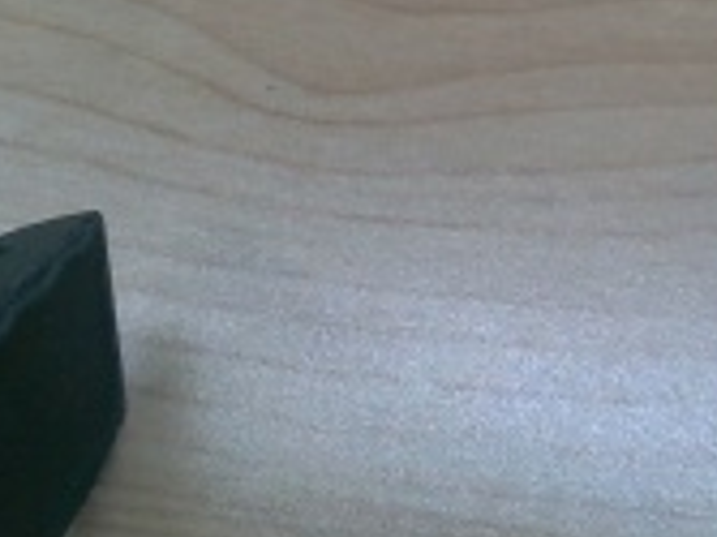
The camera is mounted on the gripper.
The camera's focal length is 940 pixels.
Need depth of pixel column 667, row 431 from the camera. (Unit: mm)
approx. 99 mm
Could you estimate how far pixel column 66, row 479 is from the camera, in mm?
approx. 78 mm
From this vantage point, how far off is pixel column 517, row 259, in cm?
approx. 10.7 cm
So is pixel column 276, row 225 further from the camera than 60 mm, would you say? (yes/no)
yes
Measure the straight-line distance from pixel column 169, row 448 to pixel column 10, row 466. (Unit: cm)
approx. 3.5 cm
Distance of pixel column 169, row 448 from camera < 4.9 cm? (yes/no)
no
